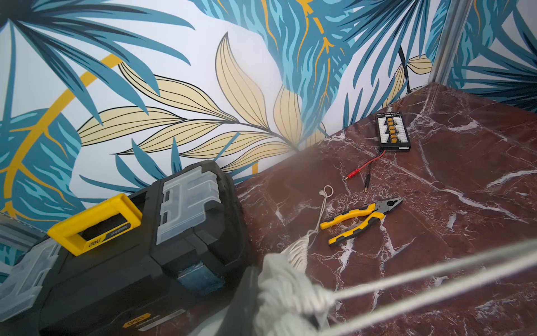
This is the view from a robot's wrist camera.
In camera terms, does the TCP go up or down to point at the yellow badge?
Down

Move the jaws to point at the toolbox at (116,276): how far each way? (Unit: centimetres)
Left by 21.6 cm / down by 16.3 cm

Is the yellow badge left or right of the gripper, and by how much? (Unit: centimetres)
Left by 22.9 cm

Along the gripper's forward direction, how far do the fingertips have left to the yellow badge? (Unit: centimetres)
About 11.6 cm

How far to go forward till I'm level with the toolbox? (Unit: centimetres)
About 11.1 cm

